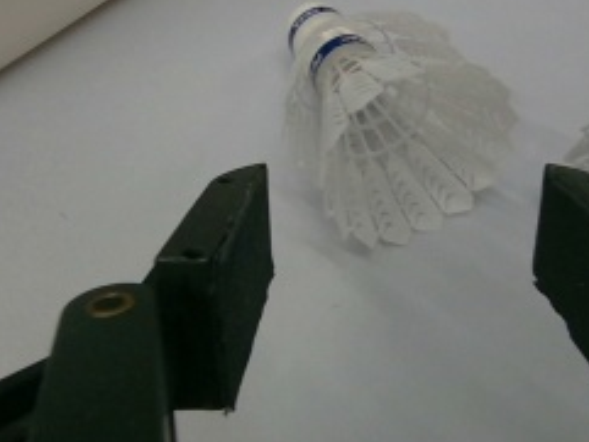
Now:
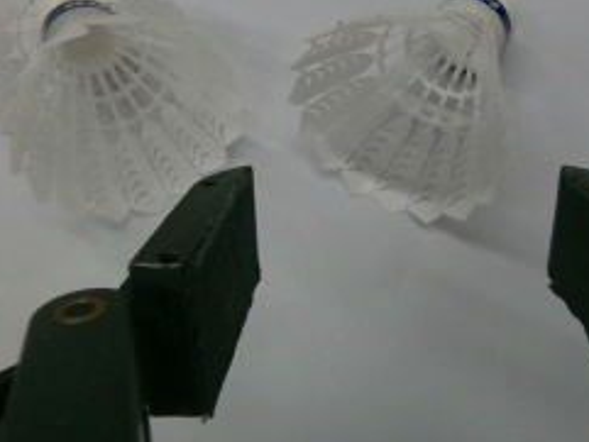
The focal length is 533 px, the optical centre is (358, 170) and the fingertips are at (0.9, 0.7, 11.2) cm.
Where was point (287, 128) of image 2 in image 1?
[529, 183]
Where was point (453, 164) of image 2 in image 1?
out of view
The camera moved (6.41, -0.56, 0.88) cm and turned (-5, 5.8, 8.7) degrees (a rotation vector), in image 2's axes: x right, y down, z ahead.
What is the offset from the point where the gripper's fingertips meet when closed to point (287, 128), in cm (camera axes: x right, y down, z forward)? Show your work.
In image 1: (529, 183)
Lens distortion: small
Corrected for the turn = (529, 183) rotated by (5, -5.8, -8.7) degrees = (468, 115)
Parallax in x = 468 - 287 = 181 px
Pixels from centre = 468 - 358 = 110 px
Depth = (focal length · move right - pixels from centre · move ahead) / parallax = (533 · 6.41 - 110 · 0.88) / 181 = (3416.53 - 96.8) / 181 = 3319.73 / 181 = 18.3 cm
Right of the camera = (x - centre x) · depth / focal length = (287 - 358) · 18.3 / 533 = -2.4 cm
Down from the camera = (y - centre y) · depth / focal length = (128 - 170) · 18.3 / 533 = -1.4 cm
Offset = (right, down, depth) - fingertips = (-2.4, -1.4, 18.3) - (0.9, 0.7, 11.2) = (-3.3, -2.1, 7.1) cm
Between the fingers? no
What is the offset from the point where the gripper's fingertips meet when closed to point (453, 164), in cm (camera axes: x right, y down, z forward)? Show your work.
In image 1: out of view, so can't triangulate
Depth by eye ≈ 16.6 cm
Right of the camera = (x - centre x) · depth / focal length = (453 - 358) · 16.6 / 533 = 3.0 cm
Down from the camera = (y - centre y) · depth / focal length = (164 - 170) · 16.6 / 533 = -0.2 cm
Offset = (right, down, depth) - fingertips = (3.0, -0.2, 16.6) - (0.9, 0.7, 11.2) = (2.1, -0.9, 5.4) cm
Between the fingers? no
